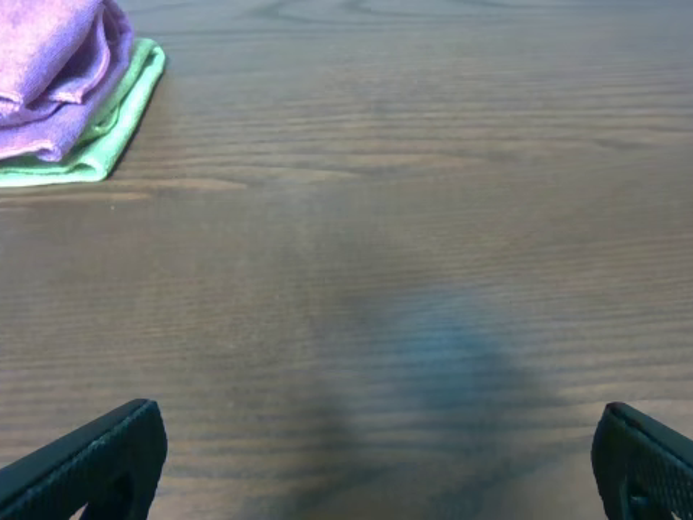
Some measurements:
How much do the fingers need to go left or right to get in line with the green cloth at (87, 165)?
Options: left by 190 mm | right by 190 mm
left by 190 mm
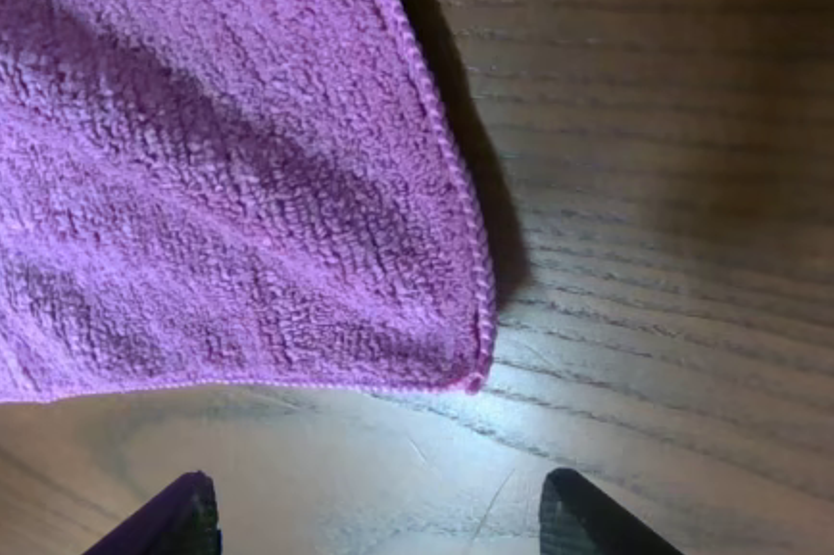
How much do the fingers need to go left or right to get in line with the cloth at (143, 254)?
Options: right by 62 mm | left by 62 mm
left by 62 mm
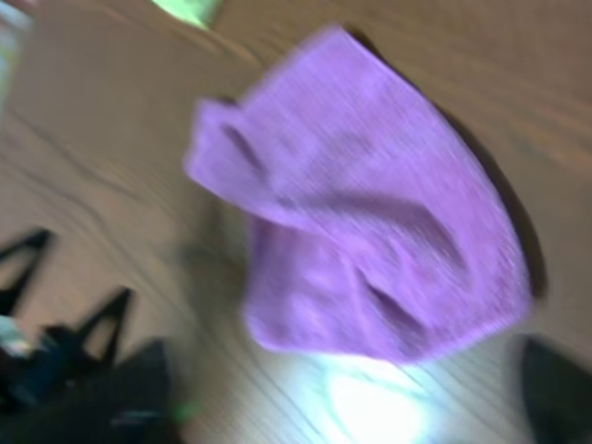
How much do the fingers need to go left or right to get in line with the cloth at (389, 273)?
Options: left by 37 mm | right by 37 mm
right by 37 mm
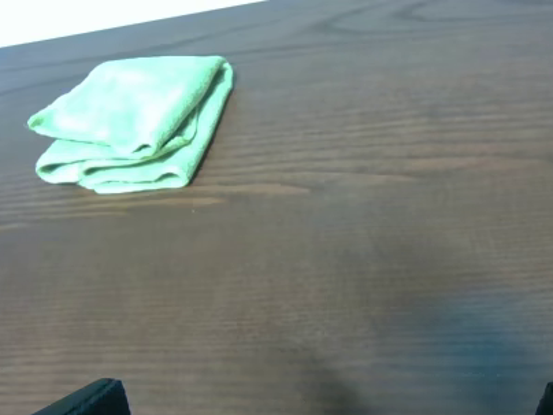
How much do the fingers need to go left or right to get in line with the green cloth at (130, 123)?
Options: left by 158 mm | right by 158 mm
left by 158 mm
